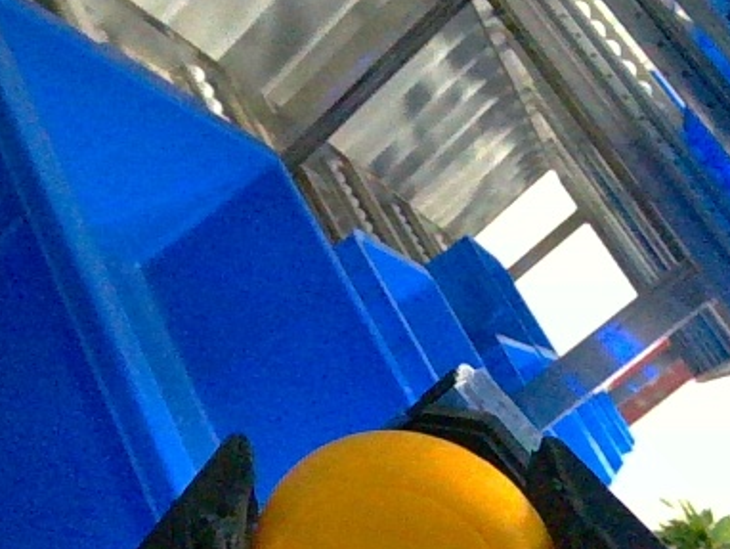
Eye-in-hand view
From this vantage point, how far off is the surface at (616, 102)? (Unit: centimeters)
95 cm
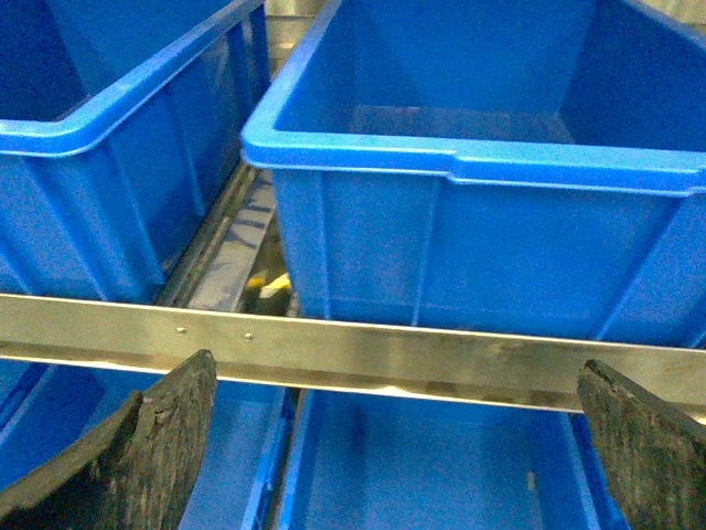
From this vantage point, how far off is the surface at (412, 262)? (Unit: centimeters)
29 cm
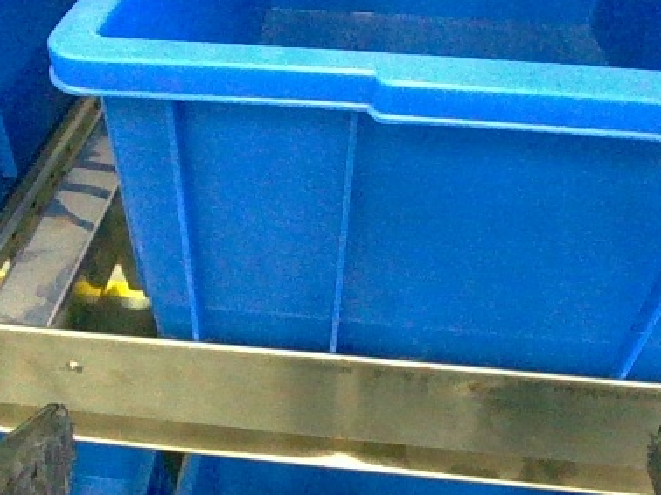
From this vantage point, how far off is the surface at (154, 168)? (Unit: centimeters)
27 cm
